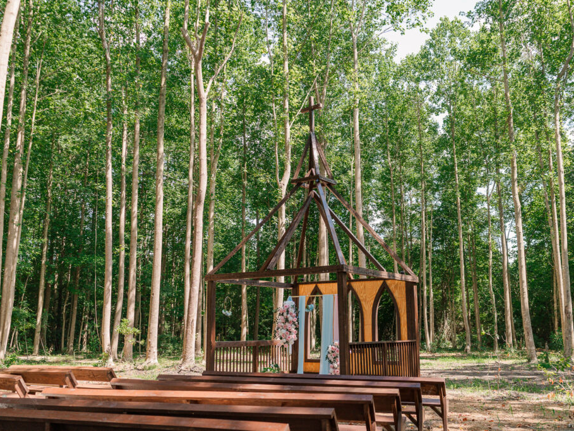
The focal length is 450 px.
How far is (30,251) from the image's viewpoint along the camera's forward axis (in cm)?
1820

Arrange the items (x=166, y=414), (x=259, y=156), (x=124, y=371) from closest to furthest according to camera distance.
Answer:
(x=166, y=414), (x=124, y=371), (x=259, y=156)

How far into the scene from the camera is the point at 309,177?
9.08 m

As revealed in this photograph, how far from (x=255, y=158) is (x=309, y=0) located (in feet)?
30.8

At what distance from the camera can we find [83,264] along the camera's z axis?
74.9ft

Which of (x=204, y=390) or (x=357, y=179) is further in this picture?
(x=357, y=179)

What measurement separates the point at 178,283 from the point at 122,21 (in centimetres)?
1674

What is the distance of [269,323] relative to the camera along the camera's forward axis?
29.9m

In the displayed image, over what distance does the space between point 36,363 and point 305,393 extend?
1566 centimetres

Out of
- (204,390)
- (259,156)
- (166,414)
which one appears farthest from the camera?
(259,156)

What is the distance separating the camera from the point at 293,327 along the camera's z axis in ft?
33.2

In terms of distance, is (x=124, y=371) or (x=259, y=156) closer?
(x=124, y=371)

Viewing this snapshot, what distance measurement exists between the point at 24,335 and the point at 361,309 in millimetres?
19771

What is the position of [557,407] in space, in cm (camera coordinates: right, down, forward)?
(452, 320, 747)

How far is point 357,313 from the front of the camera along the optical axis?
31.4m

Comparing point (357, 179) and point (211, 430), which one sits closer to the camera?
point (211, 430)

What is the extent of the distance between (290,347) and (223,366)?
2.49 meters

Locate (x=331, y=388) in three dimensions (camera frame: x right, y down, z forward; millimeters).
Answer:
(377, 1473, 3807)

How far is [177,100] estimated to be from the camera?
18525 millimetres

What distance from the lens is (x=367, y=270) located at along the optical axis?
25.3 ft

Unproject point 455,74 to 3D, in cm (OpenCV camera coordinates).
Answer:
(772, -643, 2046)

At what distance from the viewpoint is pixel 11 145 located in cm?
1728

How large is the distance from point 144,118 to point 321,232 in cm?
900
